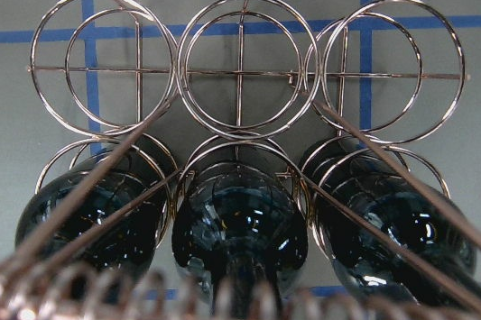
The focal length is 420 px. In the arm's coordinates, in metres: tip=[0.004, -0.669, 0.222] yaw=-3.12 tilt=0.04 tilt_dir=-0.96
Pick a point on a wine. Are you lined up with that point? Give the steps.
Wine: pixel (239, 228)
Going straight down, the gripper lands at: (248, 296)
Error right in the image ~ -0.003 m
Error up in the image ~ 0.018 m
Image right, in the arm's axes = (cos(yaw), sin(yaw)) = (cos(-3.12), sin(-3.12)) = (-1.000, -0.022)
Image up, in the arm's axes = (-sin(yaw), cos(yaw)) = (0.022, -1.000)
Move = error right * image right + error up * image up = -0.003 * (-1.000, -0.022) + 0.018 * (0.022, -1.000) = (0.003, -0.018) m
Goal = tip + move = (0.004, -0.669) + (0.003, -0.018) = (0.007, -0.687) m
Distance to move = sqrt(0.003**2 + (-0.018)**2) = 0.018 m
Lined up (within 0.02 m)? 0.018 < 0.02, so yes
